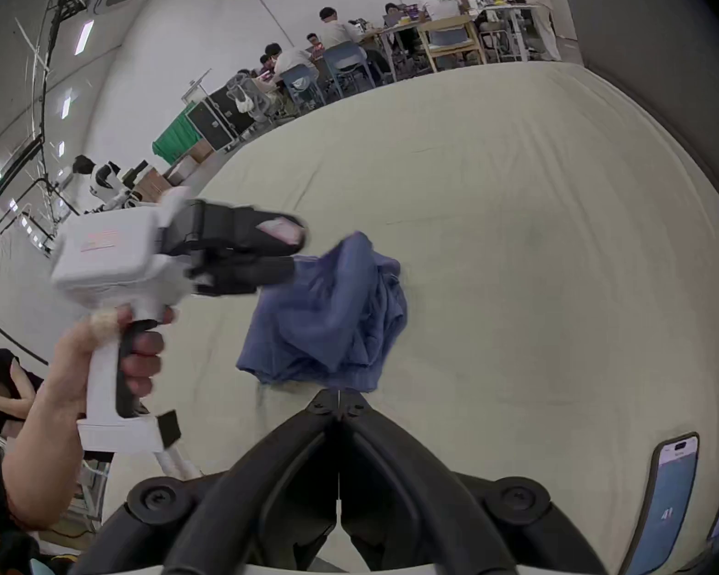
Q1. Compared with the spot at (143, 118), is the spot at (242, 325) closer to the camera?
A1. yes

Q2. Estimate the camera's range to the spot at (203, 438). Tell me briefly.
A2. It's roughly 31.5 cm from the lens.

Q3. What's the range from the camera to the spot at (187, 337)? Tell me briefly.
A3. Roughly 47.8 cm from the viewpoint.

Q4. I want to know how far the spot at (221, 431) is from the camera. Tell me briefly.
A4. Close to 31.2 cm.

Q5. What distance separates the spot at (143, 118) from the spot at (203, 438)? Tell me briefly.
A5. Estimated: 1030.9 cm.

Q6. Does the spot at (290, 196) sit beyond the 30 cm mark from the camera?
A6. yes

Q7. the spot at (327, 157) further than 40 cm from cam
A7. yes

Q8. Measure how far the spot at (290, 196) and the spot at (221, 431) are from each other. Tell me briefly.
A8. Around 55.3 cm, point to point.

